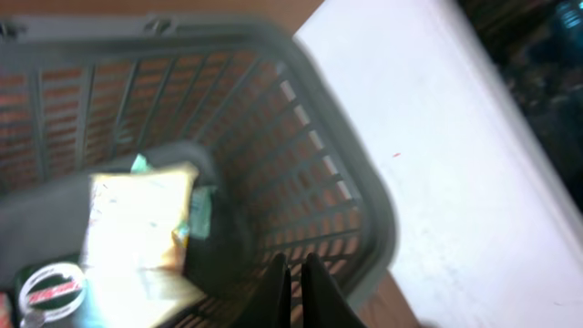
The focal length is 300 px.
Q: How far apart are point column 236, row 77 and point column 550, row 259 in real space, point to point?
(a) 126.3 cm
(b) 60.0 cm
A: (b)
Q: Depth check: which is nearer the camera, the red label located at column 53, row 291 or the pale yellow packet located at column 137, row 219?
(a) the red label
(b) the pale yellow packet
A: (a)
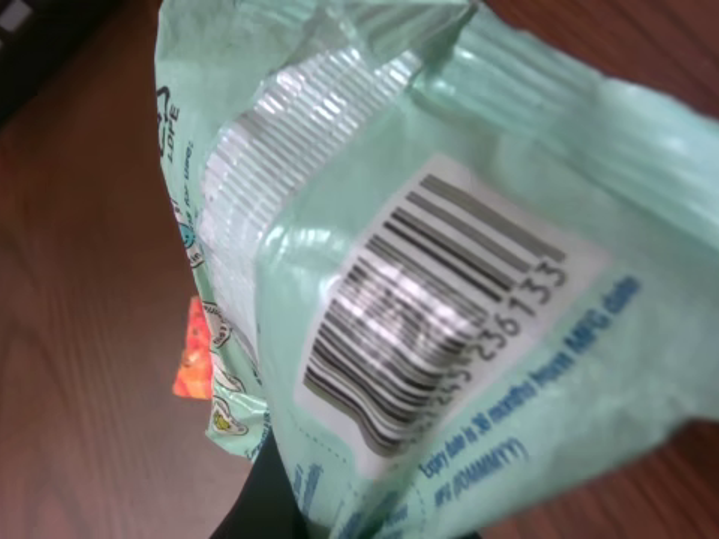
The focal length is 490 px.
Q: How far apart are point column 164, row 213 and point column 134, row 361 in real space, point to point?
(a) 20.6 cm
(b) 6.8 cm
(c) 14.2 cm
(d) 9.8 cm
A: (d)
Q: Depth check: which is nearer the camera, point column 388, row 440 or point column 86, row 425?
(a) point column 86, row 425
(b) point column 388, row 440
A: (b)
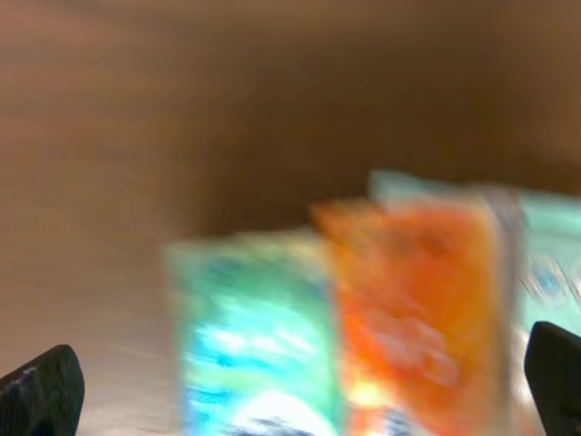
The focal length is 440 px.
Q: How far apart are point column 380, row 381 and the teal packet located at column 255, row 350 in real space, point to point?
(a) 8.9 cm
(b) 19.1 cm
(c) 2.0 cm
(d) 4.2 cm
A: (d)
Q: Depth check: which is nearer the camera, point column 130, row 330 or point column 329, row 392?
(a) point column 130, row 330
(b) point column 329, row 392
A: (b)
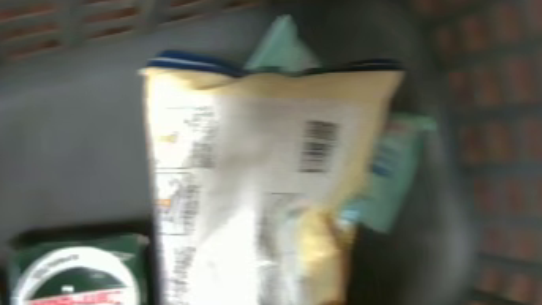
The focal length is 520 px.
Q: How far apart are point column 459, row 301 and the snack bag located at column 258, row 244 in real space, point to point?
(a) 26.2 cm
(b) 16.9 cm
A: (b)
